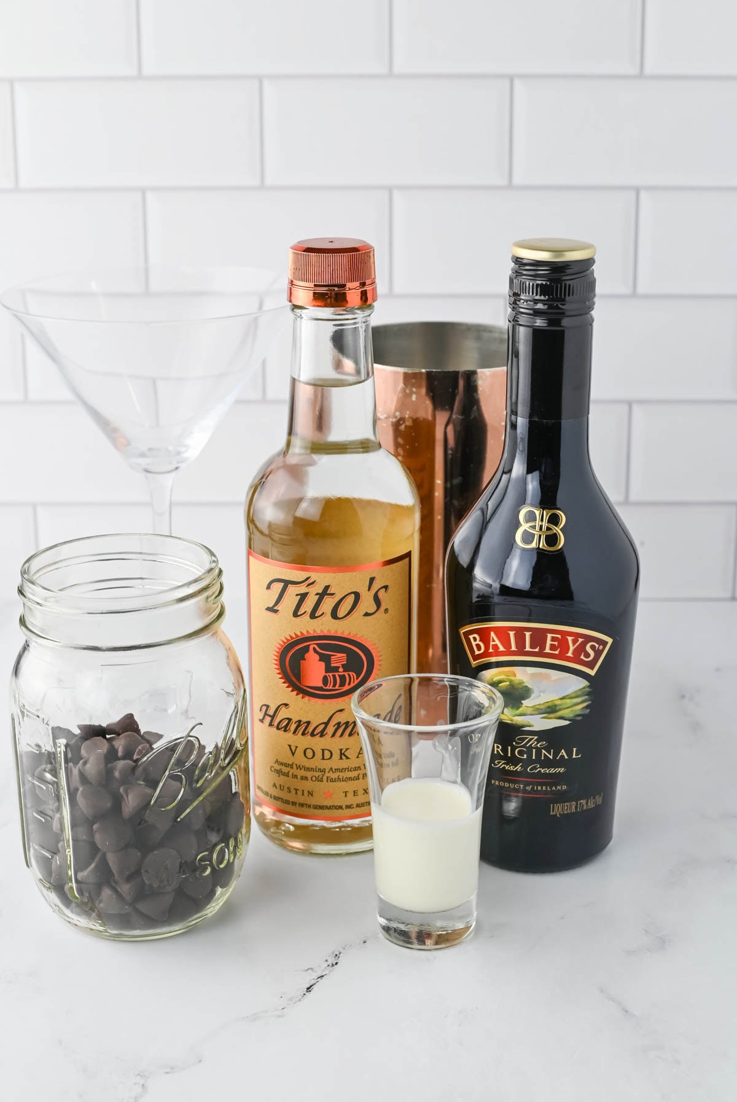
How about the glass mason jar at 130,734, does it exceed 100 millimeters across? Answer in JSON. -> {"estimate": false}
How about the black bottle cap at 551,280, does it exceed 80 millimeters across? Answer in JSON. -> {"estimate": false}
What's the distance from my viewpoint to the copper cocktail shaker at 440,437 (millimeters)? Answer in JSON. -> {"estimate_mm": 699}
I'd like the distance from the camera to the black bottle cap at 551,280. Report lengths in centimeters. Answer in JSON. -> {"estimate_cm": 58.5}
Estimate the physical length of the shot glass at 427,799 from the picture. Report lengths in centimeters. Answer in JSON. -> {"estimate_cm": 9.3}
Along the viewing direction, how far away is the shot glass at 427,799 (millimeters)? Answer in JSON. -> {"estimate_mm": 612}
